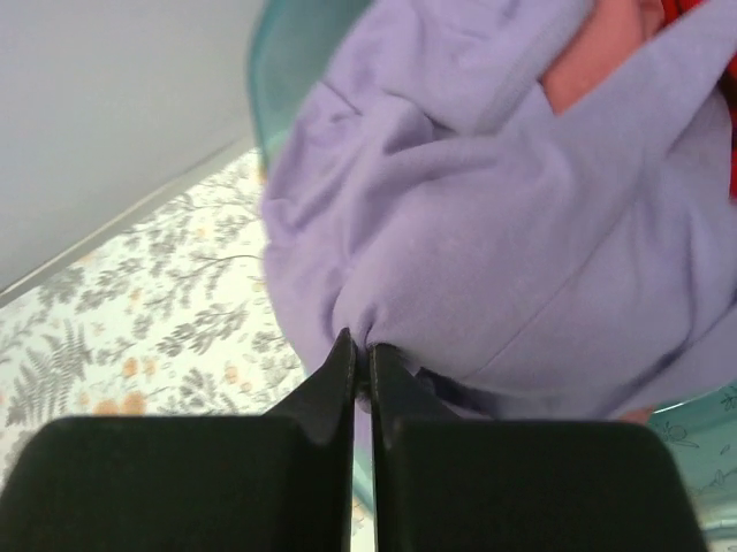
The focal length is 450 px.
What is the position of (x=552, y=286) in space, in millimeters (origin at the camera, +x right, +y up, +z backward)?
(59, -2, -146)

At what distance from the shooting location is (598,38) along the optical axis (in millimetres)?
205

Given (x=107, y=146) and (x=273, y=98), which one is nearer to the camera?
(x=273, y=98)

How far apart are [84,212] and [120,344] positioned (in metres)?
0.15

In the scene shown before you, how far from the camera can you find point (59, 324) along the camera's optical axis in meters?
0.49

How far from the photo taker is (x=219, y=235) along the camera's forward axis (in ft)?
1.32

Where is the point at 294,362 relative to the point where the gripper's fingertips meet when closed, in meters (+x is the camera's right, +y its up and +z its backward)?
(-0.056, -0.043, -0.197)

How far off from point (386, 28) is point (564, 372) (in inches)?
8.55

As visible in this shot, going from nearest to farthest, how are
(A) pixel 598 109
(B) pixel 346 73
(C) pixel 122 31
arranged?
(A) pixel 598 109, (B) pixel 346 73, (C) pixel 122 31

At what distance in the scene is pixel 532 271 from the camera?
0.475ft

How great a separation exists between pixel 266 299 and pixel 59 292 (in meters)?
0.29

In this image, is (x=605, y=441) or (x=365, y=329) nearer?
(x=605, y=441)

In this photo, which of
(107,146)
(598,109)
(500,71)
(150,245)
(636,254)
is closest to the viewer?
(636,254)

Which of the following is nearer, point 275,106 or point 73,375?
point 275,106

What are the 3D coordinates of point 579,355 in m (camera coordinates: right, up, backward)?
(0.069, -0.024, -0.147)

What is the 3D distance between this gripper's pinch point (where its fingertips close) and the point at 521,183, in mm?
77

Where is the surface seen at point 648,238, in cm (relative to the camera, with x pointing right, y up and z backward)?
(10.0, 1.5, -15.9)

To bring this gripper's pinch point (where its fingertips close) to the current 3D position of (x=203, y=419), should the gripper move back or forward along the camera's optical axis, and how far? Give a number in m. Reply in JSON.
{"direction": "back", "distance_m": 0.115}

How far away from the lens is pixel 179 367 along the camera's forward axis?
1.306 ft

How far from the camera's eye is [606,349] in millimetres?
149

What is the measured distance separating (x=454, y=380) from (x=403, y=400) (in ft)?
0.19

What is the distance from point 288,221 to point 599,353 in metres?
0.16

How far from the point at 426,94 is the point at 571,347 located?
0.15 m

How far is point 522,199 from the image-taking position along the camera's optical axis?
151 mm

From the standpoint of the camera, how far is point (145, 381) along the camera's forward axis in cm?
41.4

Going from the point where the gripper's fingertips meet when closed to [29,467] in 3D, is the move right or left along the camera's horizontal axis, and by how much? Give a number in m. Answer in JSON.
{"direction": "left", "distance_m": 0.023}

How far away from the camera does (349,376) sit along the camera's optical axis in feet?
0.33
